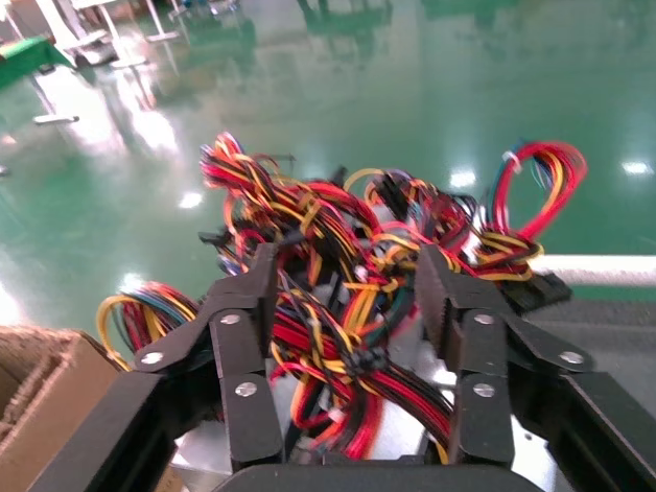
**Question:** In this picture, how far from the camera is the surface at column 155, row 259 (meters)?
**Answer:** 2.27 m or so.

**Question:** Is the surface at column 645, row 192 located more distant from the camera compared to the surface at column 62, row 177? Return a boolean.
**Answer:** false

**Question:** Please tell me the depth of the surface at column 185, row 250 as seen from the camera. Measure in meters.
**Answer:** The surface at column 185, row 250 sits about 2.27 m away.

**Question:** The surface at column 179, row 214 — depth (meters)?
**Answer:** About 2.53 m.

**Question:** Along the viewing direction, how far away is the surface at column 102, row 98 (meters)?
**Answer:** It's 4.43 m away.

